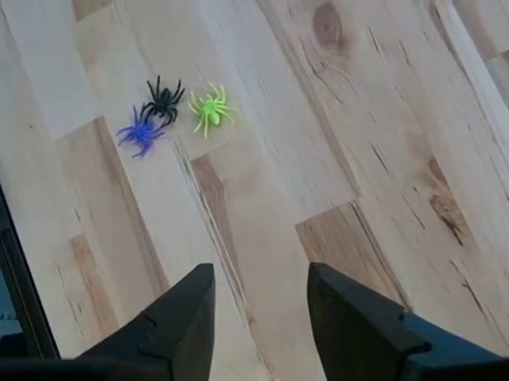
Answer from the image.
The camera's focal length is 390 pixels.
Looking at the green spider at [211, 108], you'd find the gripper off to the right in this shot.
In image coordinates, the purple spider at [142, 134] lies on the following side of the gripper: left.
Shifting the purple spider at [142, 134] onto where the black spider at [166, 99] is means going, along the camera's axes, 1.6 centimetres to the right, 2.2 centimetres up and 0.3 centimetres back.
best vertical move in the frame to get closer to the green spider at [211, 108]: up
